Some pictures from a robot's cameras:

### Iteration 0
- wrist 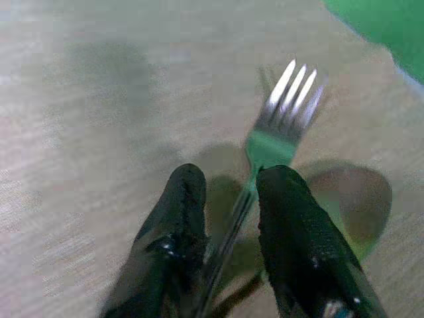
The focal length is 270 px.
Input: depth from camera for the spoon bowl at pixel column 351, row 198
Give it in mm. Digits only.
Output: 127
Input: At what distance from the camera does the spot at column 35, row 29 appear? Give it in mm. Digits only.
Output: 160
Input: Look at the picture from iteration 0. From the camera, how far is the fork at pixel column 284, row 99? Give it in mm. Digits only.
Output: 152

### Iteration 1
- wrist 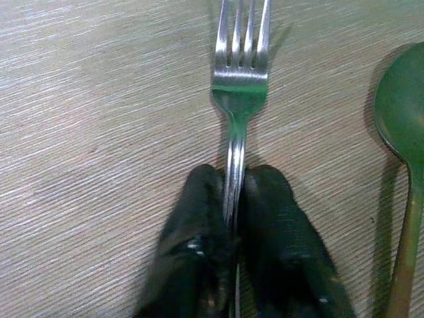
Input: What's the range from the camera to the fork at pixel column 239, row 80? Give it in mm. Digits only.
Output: 118
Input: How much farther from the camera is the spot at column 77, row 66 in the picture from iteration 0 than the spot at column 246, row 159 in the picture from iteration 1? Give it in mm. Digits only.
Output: 44
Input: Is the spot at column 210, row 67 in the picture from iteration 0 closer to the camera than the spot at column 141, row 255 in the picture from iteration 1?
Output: no
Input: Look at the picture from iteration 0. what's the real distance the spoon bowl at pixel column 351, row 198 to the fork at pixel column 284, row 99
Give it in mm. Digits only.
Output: 63
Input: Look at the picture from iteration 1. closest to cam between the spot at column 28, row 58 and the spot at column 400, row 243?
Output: spot at column 400, row 243
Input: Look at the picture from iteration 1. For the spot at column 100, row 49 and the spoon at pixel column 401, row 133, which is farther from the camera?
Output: spot at column 100, row 49
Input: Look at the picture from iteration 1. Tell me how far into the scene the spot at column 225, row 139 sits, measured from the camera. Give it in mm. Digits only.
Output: 109
